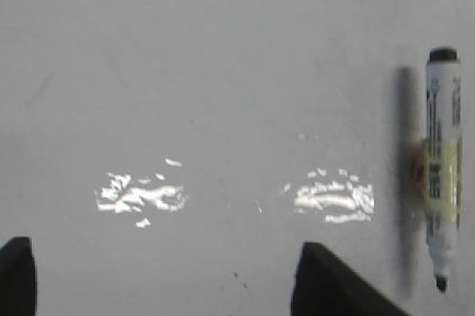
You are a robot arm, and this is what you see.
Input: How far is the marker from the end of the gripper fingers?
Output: About 21.5 centimetres.
